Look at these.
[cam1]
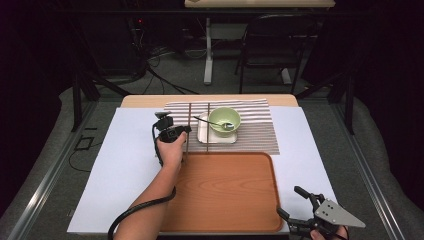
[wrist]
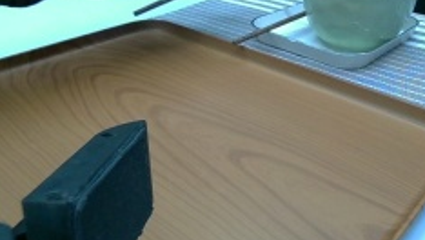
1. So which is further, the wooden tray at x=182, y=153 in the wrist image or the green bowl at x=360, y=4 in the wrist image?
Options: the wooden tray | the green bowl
the green bowl
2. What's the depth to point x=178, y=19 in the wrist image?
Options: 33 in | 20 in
20 in
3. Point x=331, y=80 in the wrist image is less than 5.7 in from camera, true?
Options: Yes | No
No
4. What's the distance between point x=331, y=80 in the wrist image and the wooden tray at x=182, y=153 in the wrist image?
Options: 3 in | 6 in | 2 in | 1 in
6 in
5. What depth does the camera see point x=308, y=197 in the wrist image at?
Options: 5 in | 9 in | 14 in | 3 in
9 in
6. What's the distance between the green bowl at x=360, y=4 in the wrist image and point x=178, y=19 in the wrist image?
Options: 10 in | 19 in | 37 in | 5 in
10 in
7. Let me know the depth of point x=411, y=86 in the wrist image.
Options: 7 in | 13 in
13 in
